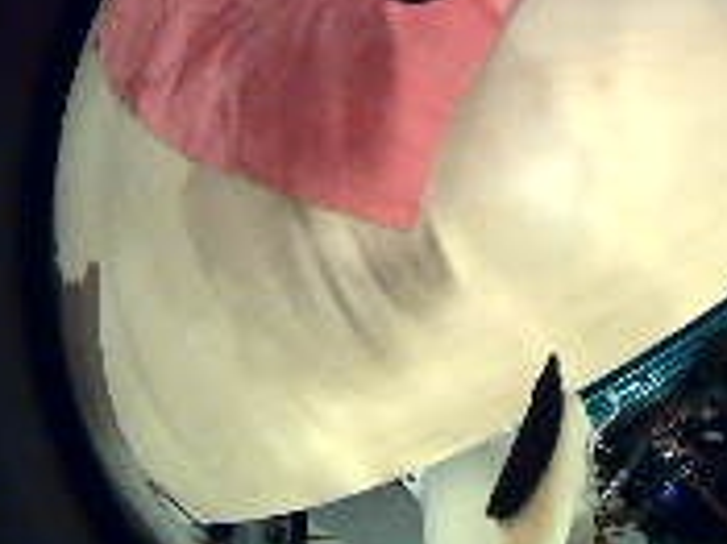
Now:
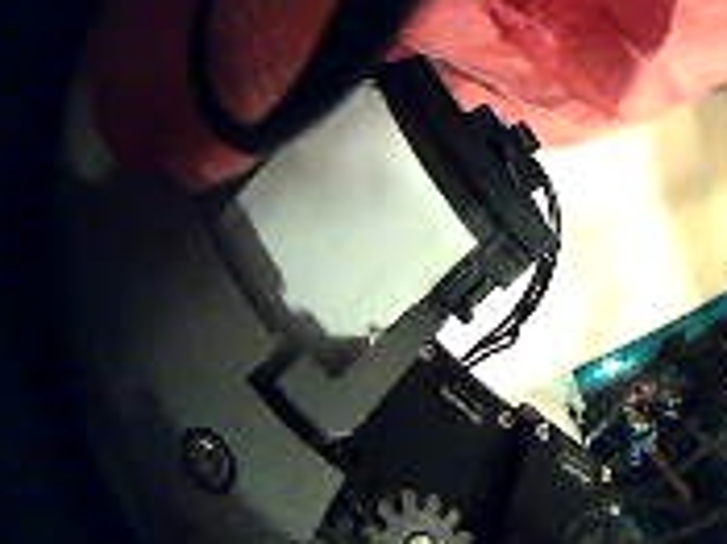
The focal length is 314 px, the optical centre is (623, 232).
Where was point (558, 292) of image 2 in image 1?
[481, 264]
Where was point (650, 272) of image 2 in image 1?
[672, 214]
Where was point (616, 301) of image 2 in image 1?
[613, 277]
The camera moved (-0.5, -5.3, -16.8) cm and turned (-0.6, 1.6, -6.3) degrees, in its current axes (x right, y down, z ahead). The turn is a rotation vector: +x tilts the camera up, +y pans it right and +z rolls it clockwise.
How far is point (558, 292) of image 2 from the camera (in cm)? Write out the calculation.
Match in image 1: (481, 264)
Lens distortion: too large to triangulate
Depth ≈ 30.0 cm
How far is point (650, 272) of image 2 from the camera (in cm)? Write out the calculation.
Match in image 1: (672, 214)
Lens distortion: small
With the camera's turn undone = (672, 214) rotated by (0.6, -1.6, 6.3) degrees = (665, 216)
Shift in y = 216 - 272 = -56 px
Pixels from centre = 216 - 232 = -16 px
Depth = (focal length · move down - pixels from centre · move ahead) / shift = (314 · (-5.3) - (-16) · (-16.8)) / (-56) = (-1664.2 - 268.8) / (-56) = -1933 / (-56) = 34.5 cm
